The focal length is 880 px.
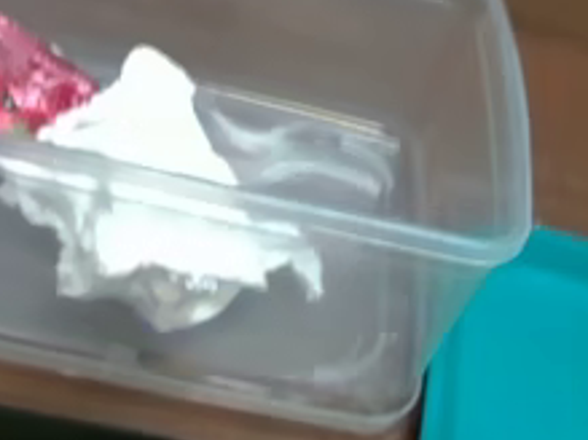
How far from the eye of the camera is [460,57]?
1.262ft

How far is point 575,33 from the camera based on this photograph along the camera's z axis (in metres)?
0.575

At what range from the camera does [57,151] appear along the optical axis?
251 mm

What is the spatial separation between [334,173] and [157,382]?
15.2 cm

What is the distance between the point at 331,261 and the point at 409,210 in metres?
0.155

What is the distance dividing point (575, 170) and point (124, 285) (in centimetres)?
28.6

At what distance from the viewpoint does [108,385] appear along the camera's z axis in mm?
321

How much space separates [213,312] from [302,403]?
0.056 m

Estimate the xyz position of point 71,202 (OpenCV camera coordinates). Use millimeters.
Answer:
(-68, -6, 269)

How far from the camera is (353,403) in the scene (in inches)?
12.89

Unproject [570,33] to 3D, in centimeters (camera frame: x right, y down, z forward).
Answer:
(18.6, -12.6, 57.6)

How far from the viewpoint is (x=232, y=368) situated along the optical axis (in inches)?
12.56

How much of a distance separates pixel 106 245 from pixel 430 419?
13.6 cm

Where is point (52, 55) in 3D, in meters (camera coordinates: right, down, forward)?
(-0.103, -0.071, 0.371)

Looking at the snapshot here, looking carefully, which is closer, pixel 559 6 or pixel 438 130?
pixel 438 130

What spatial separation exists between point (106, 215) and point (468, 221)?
0.134 m

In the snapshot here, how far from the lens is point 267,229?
261mm

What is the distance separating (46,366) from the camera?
31.6 cm

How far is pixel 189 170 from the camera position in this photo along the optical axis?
0.346 m
